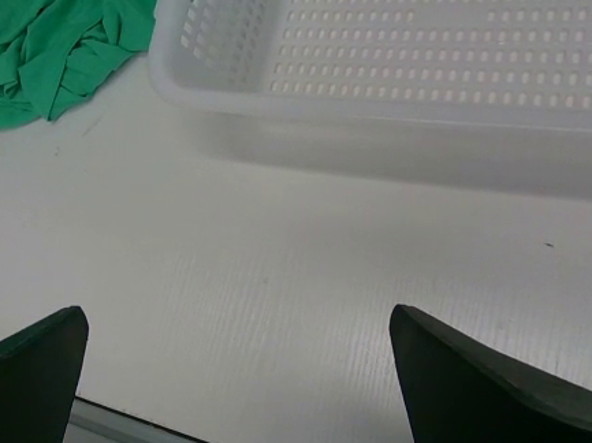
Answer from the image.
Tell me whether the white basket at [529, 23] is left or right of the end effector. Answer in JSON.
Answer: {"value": "right"}
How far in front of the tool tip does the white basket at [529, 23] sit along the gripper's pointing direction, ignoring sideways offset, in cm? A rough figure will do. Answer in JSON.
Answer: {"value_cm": 28}
